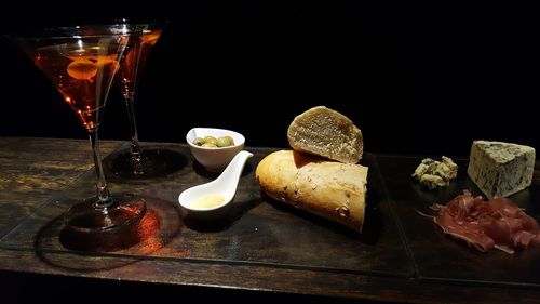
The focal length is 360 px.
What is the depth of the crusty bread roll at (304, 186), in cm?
35.9
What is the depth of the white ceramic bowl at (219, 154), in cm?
44.0
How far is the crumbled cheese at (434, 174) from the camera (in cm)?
42.5
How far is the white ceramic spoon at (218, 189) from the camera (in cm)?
38.7
